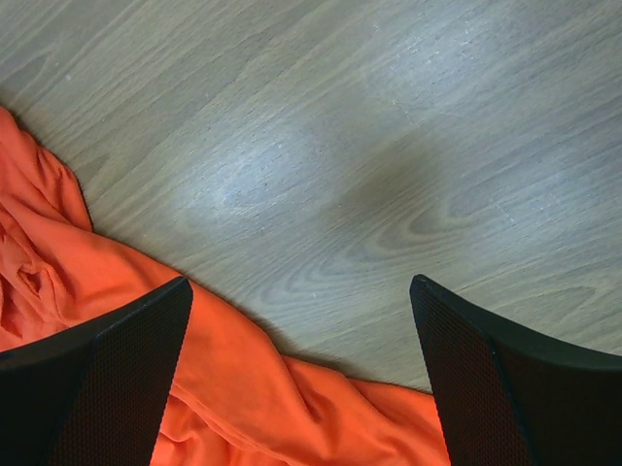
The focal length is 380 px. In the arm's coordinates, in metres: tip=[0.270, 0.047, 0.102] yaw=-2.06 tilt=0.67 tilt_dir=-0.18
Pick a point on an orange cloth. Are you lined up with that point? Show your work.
Orange cloth: pixel (247, 405)
Spot straight below the gripper: (338, 233)
Error right in the picture: about -0.059 m
Error up in the picture: about -0.117 m
Picture right, in the arm's axes = (cos(yaw), sin(yaw)) = (cos(-2.06), sin(-2.06)) = (-0.470, -0.883)
Picture up, in the arm's axes = (-sin(yaw), cos(yaw)) = (0.883, -0.470)
Move = error right * picture right + error up * picture up = -0.059 * (-0.470, -0.883) + (-0.117) * (0.883, -0.470) = (-0.076, 0.107) m
Target = tip + move = (0.270, 0.047) + (-0.076, 0.107) = (0.194, 0.154) m
Length of the move = sqrt((-0.076)^2 + 0.107^2) = 0.131 m
Lined up (within 0.02 m)? 0.131 >= 0.02, so no
